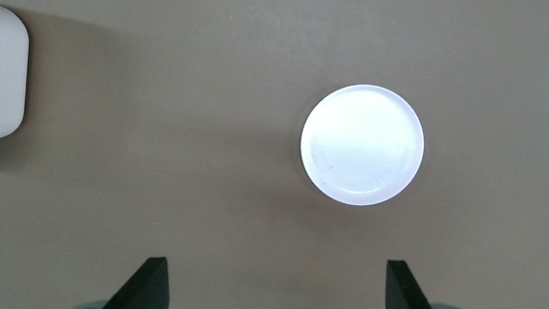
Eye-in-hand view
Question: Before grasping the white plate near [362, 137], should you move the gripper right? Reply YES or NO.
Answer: YES

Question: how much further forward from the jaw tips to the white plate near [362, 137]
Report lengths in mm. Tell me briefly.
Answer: Approximately 408 mm.

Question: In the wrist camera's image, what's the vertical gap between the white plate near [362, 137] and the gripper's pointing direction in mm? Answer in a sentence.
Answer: The white plate near [362, 137] is 7 mm up.

